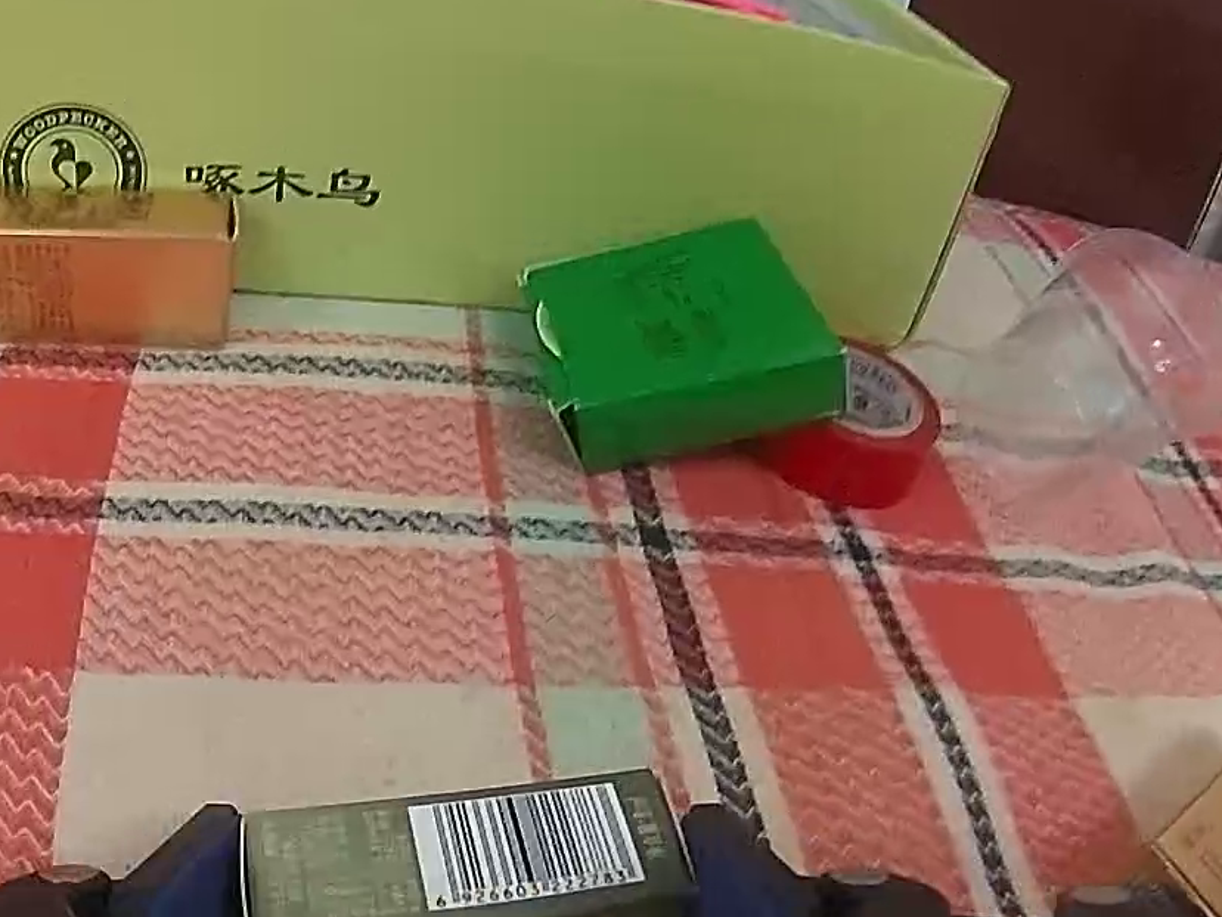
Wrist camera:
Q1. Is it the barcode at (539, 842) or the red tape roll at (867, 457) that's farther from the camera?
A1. red tape roll

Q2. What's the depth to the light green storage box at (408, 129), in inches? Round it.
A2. 9

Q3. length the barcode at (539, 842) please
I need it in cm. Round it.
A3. 3

